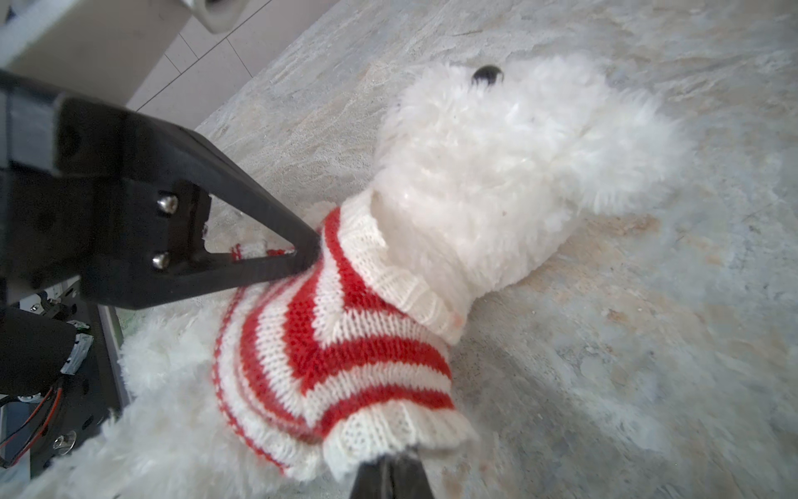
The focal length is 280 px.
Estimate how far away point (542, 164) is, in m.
0.13
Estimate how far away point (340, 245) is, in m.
0.12
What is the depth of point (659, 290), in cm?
15.5
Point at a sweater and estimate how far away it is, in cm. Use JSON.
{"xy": [333, 373], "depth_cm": 9.1}
